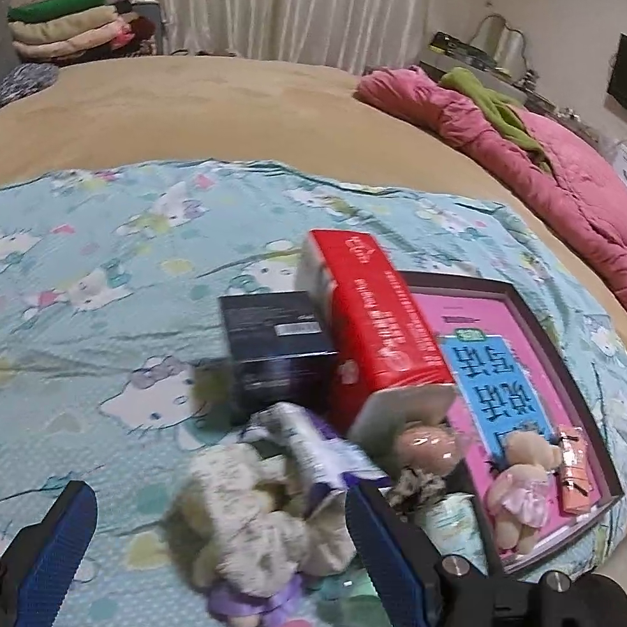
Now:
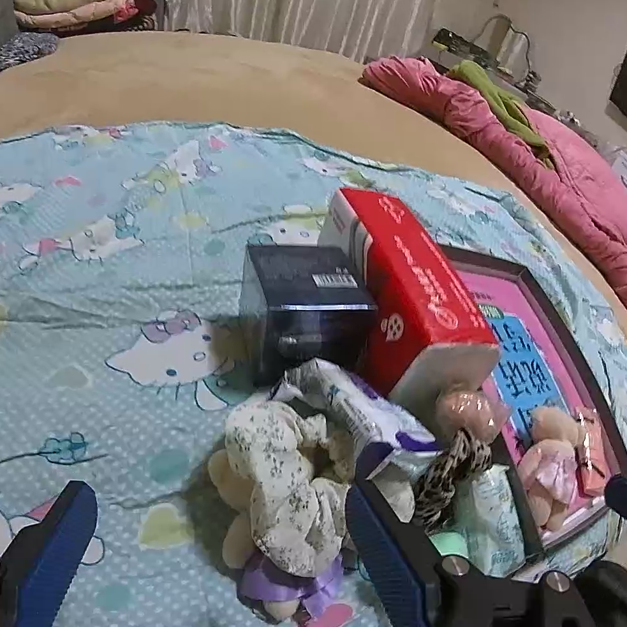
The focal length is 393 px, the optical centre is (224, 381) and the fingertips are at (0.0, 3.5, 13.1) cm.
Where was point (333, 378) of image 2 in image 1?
[292, 421]
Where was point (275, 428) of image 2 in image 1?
[234, 470]
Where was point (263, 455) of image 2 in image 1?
[217, 496]
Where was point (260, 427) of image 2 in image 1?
[220, 469]
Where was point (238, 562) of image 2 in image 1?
[207, 582]
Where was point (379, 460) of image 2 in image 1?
[322, 499]
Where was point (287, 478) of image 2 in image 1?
[240, 513]
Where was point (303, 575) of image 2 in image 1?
[257, 595]
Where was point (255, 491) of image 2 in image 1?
[213, 525]
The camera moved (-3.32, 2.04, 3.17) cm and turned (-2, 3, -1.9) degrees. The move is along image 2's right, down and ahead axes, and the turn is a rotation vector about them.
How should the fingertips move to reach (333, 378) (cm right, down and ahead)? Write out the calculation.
Same point in image 1: (292, 421)
Lens distortion: small
Without the rotation = (292, 421) rotated by (2, -3, 1.9) degrees = (270, 409)
Disparity in x = 270 - 333 = -63 px
Pixels from centre = 270 - 224 = 46 px
Depth = (focal length · move right - pixels from centre · move ahead) / disparity = (393 · (-3.32) - 46 · 3.17) / (-63) = (-1304.76 - 145.82) / (-63) = -1450.58 / (-63) = 23.0 cm
Right of the camera ≈ 6.6 cm
Down from the camera ≈ -0.2 cm
From the fingertips = (right, down, depth) - fingertips = (6.6, -0.2, 23.0) - (0.0, 3.5, 13.1) = (6.6, -3.7, 9.9) cm
Between the fingers? no
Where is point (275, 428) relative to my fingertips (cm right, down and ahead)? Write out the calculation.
Same point in image 1: (234, 470)
Lens distortion: small
Without the rotation = (234, 470) rotated by (2, -3, 1.9) degrees = (211, 456)
Disparity in x = 211 - 275 = -64 px
Pixels from centre = 211 - 224 = -13 px
Depth = (focal length · move right - pixels from centre · move ahead) / disparity = (393 · (-3.32) - (-13) · 3.17) / (-64) = (-1304.76 - (-41.21)) / (-64) = -1263.55 / (-64) = 19.7 cm
Right of the camera = (x - centre x) · depth / focal length = (275 - 224) · 19.7 / 393 = 2.6 cm
Down from the camera = (y - centre y) · depth / focal length = (428 - 381) · 19.7 / 393 = 2.4 cm
From the fingertips = (right, down, depth) - fingertips = (2.6, 2.4, 19.7) - (0.0, 3.5, 13.1) = (2.6, -1.1, 6.6) cm
Between the fingers? no
